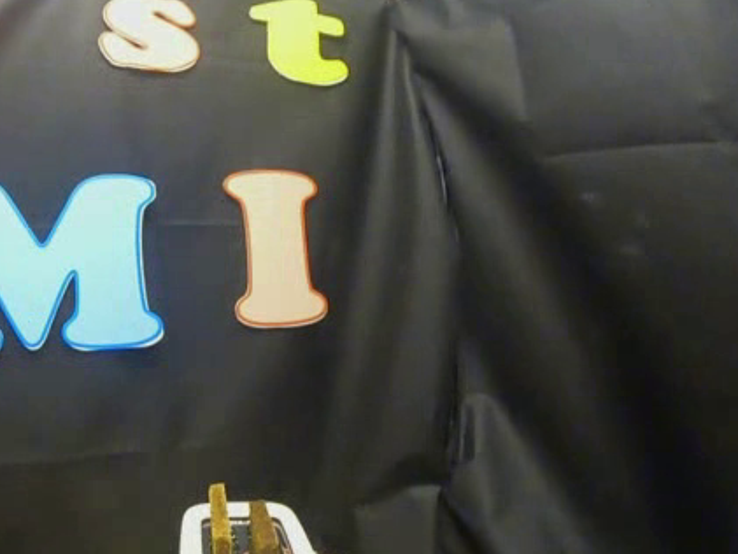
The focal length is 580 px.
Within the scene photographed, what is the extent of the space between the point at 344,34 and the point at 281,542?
4.071 ft

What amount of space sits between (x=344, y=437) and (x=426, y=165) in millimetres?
635

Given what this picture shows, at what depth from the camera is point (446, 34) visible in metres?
1.19

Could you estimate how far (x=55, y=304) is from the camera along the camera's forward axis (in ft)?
2.52

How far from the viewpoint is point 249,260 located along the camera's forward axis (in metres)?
0.97

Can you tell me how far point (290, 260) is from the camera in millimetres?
1008

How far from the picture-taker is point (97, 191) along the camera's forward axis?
0.84m

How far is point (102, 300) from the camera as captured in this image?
0.81m

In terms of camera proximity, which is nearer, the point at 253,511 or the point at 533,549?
the point at 253,511

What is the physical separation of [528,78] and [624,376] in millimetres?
619

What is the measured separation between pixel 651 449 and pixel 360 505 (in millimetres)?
558

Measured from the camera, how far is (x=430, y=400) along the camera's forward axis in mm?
1016

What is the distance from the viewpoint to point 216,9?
1081mm

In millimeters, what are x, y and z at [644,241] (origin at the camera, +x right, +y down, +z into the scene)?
(420, -89, 783)

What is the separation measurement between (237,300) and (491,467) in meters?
0.54

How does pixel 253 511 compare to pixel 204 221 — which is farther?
pixel 204 221

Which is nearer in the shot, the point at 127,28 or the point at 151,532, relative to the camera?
the point at 151,532

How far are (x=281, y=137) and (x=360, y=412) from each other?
613 millimetres

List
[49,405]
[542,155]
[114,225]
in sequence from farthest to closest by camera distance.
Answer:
[542,155] > [114,225] > [49,405]

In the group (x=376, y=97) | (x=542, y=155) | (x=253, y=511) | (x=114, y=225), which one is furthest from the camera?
(x=376, y=97)

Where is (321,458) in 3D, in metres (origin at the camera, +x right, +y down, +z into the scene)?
(-0.080, 0.372, 0.981)

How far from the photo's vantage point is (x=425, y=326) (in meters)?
1.05

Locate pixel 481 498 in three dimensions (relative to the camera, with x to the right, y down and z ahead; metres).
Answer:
(0.208, 0.402, 0.880)
